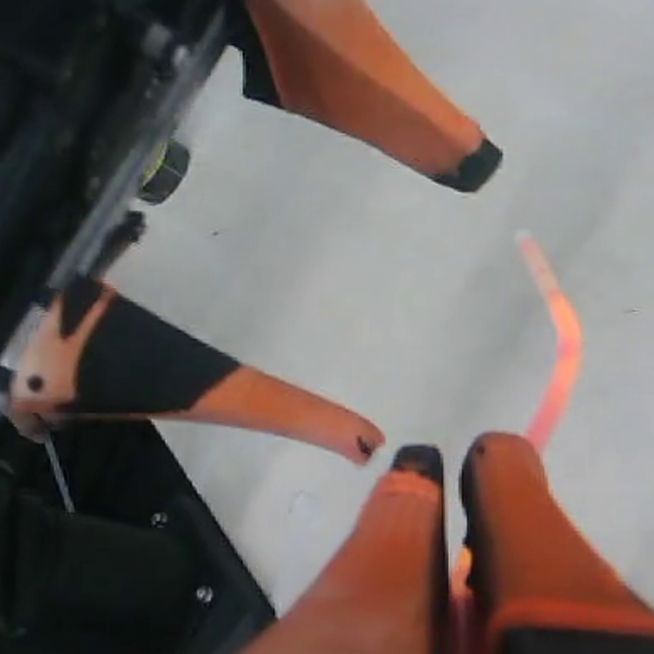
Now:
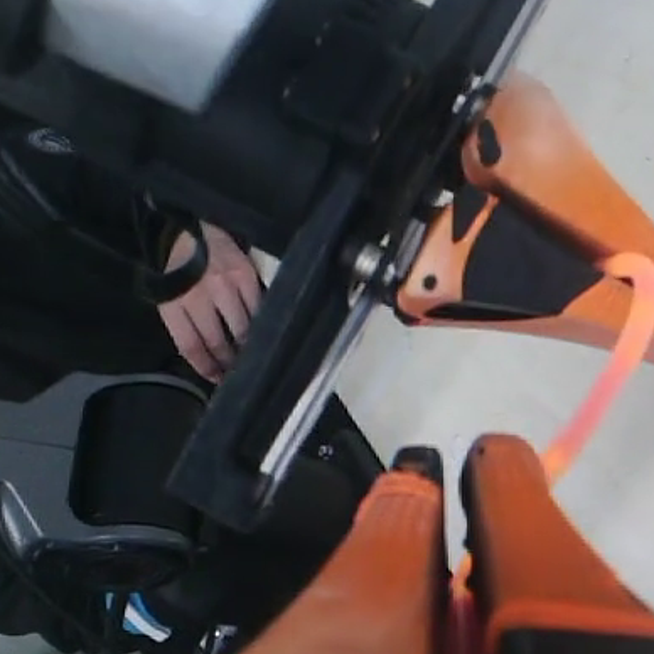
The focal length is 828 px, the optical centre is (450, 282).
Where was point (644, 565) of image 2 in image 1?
hidden
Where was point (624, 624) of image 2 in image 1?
on the gripper
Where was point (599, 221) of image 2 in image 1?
moved
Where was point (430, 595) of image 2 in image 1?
on the gripper
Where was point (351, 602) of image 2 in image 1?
on the gripper
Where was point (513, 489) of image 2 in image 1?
on the gripper
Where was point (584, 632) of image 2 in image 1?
on the gripper
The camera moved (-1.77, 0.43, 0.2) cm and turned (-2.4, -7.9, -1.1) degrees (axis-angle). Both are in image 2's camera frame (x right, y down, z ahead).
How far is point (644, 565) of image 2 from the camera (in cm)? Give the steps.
Match in image 1: hidden, so can't triangulate
Depth ≈ 37.1 cm
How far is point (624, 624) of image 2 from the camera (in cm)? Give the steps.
Match in image 1: it moves with the camera, so can't triangulate
Depth ≈ 7.2 cm
